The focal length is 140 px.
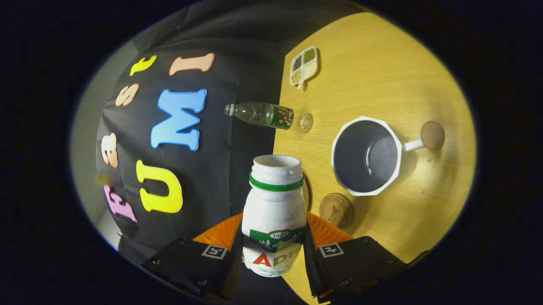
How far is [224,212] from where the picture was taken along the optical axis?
0.63 m

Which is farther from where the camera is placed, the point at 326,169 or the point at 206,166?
the point at 206,166

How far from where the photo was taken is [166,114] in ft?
1.72

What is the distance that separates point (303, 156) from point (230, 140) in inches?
15.30

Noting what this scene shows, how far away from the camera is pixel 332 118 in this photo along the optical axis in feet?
0.93

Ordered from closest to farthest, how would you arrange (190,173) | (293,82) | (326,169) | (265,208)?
(265,208), (326,169), (293,82), (190,173)

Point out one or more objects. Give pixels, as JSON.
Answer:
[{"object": "wooden table", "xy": [382, 63]}]

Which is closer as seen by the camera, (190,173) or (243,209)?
(190,173)

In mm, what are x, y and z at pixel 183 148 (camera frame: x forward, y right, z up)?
(566, -442, 50)

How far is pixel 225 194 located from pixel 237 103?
51.8cm

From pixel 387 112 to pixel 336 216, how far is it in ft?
0.80

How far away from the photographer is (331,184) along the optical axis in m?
0.28

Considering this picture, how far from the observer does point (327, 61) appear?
10.55 inches

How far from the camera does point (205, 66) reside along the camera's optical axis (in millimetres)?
548

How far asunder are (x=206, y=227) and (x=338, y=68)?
0.93 meters

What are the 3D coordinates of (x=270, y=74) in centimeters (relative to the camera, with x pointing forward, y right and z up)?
(66.3, -2.5, 55.2)

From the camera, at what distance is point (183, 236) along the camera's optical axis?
1.801 feet

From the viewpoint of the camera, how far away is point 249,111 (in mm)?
279
